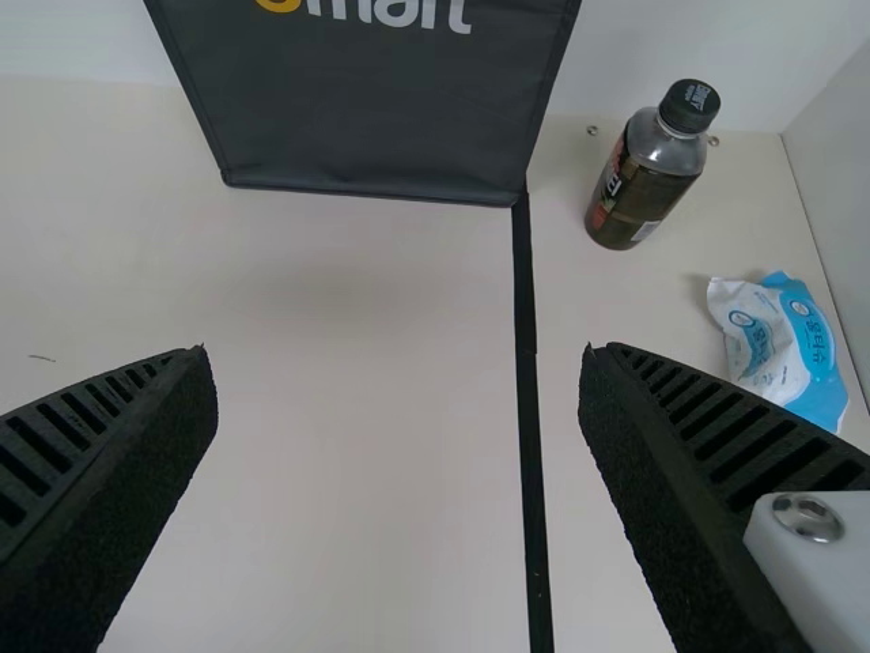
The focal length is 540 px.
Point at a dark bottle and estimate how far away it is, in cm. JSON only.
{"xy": [646, 170], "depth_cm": 42.3}
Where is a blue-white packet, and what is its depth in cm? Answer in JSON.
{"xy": [782, 340], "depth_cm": 42.6}
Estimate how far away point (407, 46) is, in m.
0.386
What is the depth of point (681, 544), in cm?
7.1
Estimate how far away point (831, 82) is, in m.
0.546
